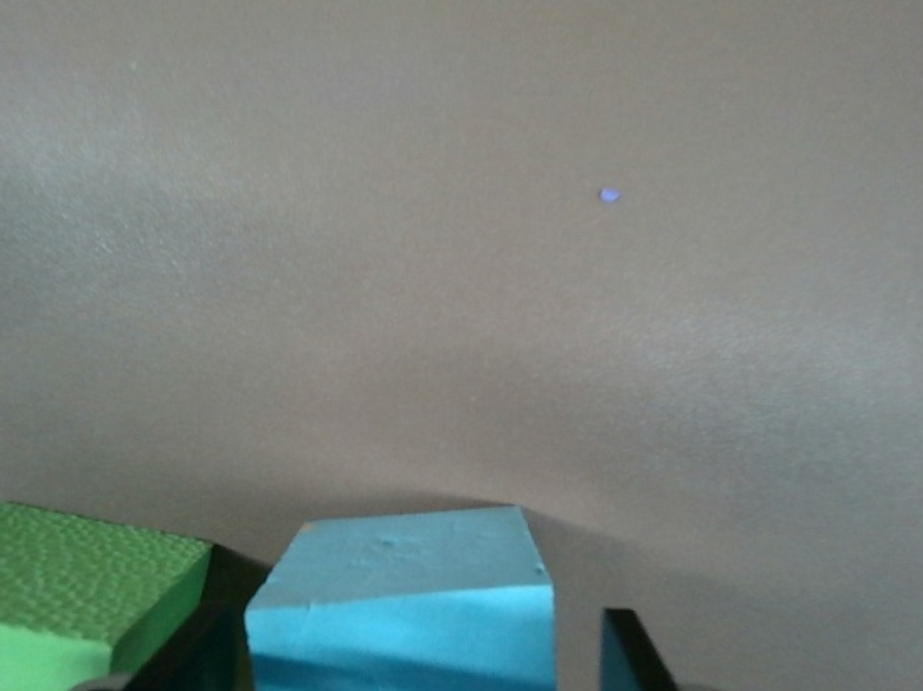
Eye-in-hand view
<question>How far does the green block at (x=34, y=601) sit to either side of the jaws? Give it in centimeters.</question>
<answer>Left by 7.9 cm.</answer>
<question>distance gripper fingertips→the light blue block at (x=406, y=661)? Give it in centimeters.</question>
<answer>3.7 cm.</answer>
